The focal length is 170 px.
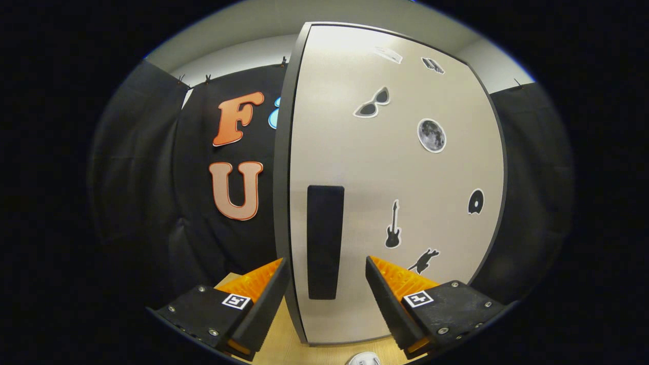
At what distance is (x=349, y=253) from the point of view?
166 mm

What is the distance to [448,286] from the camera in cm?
5.7

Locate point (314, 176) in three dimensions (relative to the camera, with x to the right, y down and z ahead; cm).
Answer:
(-1.0, -0.6, 16.4)

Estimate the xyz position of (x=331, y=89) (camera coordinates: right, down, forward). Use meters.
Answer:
(0.007, -0.121, 0.163)

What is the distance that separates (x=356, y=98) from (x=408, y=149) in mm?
86

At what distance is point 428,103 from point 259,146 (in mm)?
704

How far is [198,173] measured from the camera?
2.419 feet

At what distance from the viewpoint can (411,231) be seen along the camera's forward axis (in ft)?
0.547

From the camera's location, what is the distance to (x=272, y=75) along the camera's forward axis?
2.439ft

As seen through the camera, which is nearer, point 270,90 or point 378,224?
point 378,224

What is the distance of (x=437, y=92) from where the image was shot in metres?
0.162

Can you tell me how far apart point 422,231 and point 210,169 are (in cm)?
92.6

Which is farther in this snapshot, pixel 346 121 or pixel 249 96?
pixel 249 96

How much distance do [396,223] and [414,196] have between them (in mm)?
40

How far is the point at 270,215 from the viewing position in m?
0.724

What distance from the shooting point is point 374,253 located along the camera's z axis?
16.7 centimetres

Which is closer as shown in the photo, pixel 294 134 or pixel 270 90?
pixel 294 134

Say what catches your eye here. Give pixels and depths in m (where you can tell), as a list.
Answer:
- black vertical handle strip (324, 239): 0.151 m
- dark grey band (283, 167)
- white shoe (364, 362)
- shoe cabinet door (406, 178): 0.165 m
